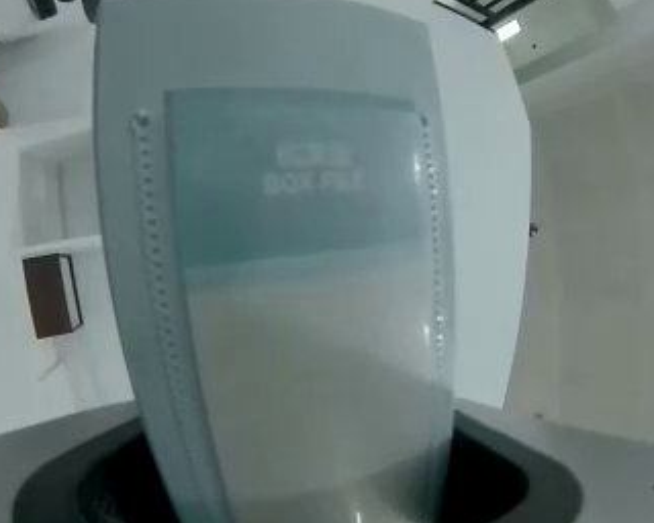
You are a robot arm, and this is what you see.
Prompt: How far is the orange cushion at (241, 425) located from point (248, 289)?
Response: I can't spot any orange cushion.

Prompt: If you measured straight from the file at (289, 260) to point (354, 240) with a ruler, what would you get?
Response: ~0.016m

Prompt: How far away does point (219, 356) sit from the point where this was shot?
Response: 0.063m from the camera.

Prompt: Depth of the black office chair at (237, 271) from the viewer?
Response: I can't tell, because I don't see any black office chair.

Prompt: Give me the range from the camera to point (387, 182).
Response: 0.074m, roughly.

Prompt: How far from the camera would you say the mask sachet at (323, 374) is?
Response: I don't see the mask sachet anywhere in the frame.

